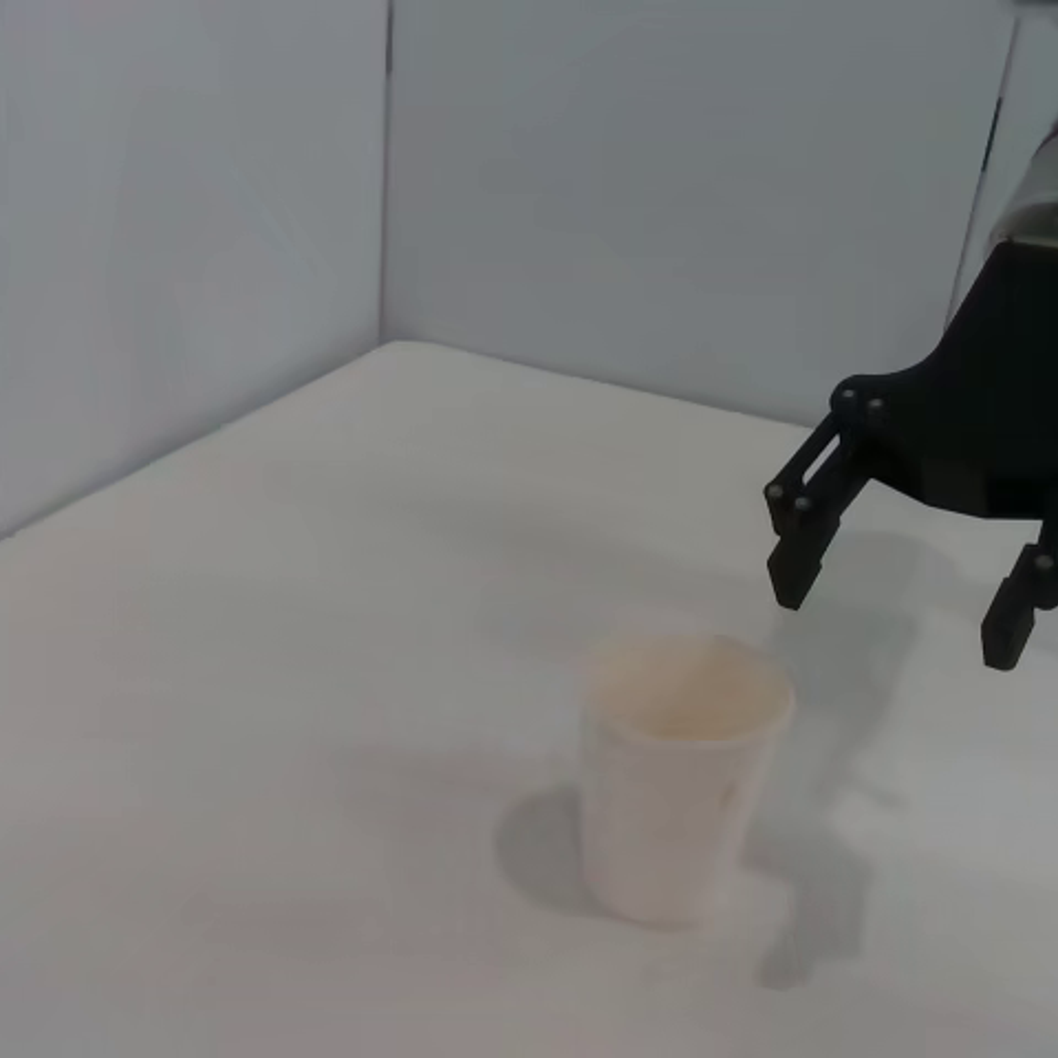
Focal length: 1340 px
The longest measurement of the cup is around 99 millimeters.
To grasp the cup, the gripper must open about 59 millimeters.
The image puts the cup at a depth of 413 millimeters.
